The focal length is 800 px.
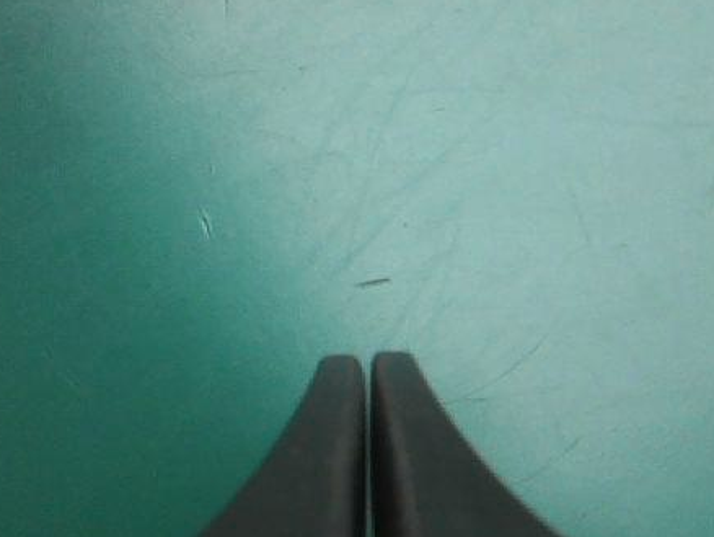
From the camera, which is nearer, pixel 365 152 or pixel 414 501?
pixel 414 501

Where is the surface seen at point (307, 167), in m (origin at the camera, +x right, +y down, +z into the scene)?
(-0.014, -0.029, 0.231)

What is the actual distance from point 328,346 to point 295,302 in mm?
15

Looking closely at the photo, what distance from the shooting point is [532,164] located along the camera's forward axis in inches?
8.94

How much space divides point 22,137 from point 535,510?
177 millimetres

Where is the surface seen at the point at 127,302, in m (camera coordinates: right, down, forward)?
(-0.064, 0.009, 0.227)

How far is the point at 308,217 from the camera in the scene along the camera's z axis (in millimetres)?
228

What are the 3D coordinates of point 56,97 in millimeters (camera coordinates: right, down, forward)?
(-90, -51, 240)

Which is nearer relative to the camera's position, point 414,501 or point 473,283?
point 414,501

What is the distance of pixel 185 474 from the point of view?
0.711 feet

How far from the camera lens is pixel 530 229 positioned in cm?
22.4

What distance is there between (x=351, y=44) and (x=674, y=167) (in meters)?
0.099

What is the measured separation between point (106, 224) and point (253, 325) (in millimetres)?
52

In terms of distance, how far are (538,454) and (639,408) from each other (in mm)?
29

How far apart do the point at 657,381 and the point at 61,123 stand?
18.3 centimetres

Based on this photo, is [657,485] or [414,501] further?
[657,485]

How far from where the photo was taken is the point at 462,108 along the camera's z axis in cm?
23.2

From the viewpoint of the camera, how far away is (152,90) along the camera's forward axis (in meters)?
0.239

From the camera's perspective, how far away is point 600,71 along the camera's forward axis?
0.231 meters

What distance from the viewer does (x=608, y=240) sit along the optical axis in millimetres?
222

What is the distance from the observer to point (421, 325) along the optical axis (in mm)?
220
